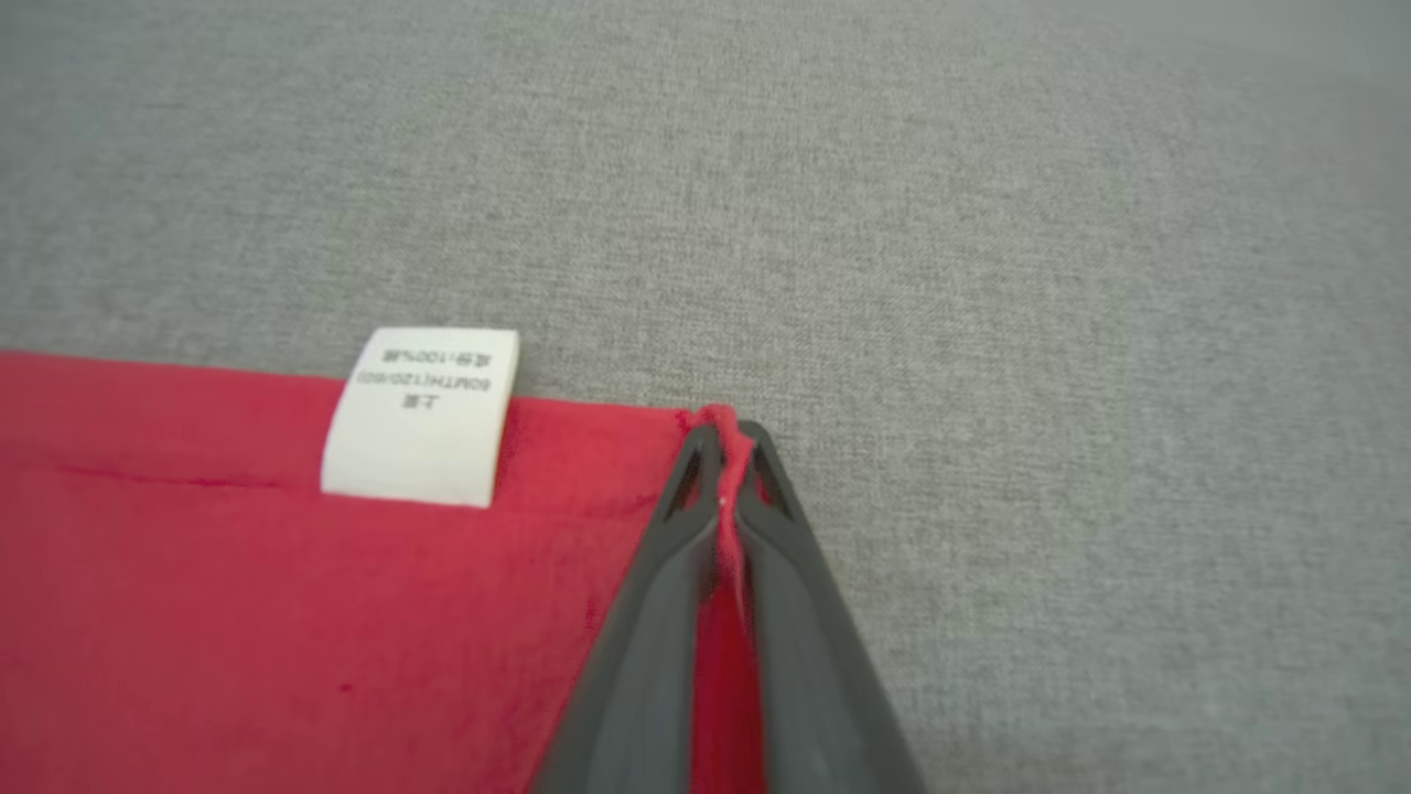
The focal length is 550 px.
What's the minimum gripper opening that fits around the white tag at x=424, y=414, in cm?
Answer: 2.8 centimeters
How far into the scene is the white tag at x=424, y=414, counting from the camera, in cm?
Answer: 9.1 centimeters
